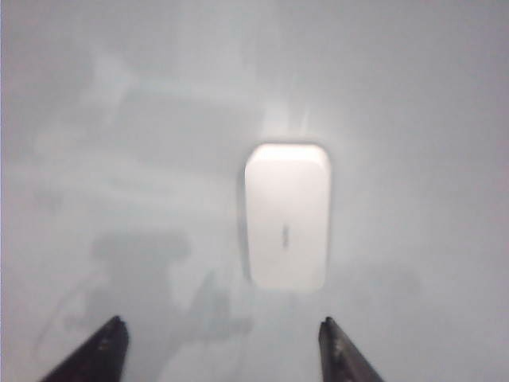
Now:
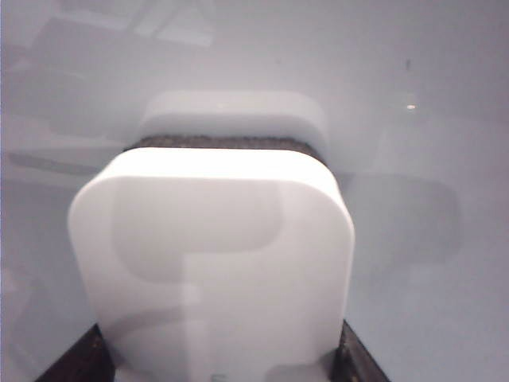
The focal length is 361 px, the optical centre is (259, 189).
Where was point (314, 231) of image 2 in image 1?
[303, 173]
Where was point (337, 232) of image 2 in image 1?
[310, 173]
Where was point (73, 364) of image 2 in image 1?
on the gripper
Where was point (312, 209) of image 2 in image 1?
[302, 166]
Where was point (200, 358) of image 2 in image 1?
[267, 220]
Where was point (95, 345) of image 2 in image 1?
on the gripper
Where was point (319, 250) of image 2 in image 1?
[305, 179]
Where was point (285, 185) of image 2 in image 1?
[295, 159]
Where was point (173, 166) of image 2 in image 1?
[264, 154]
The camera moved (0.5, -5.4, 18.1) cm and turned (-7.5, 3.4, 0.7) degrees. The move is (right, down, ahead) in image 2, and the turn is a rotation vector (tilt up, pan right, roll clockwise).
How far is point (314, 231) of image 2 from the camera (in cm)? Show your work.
In image 1: (303, 173)
Lens distortion: small
Without the rotation = (303, 173) rotated by (7.5, -3.4, -0.7) degrees = (281, 125)
Parallax in y = 125 - 231 = -106 px
Pixels from centre = 125 - 189 = -64 px
Depth = (focal length * move down - pixels from centre * move ahead) / parallax = (361 * (-5.4) - (-64) * 18.1) / (-106) = (-1949.4 - (-1158.4)) / (-106) = -791 / (-106) = 7.5 cm
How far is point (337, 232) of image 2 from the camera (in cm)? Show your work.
In image 1: (310, 173)
Lens distortion: small
Without the rotation = (310, 173) rotated by (7.5, -3.4, -0.7) degrees = (288, 125)
Parallax in y = 125 - 232 = -107 px
Pixels from centre = 125 - 189 = -64 px
Depth = (focal length * move down - pixels from centre * move ahead) / parallax = (361 * (-5.4) - (-64) * 18.1) / (-107) = (-1949.4 - (-1158.4)) / (-107) = -791 / (-107) = 7.4 cm
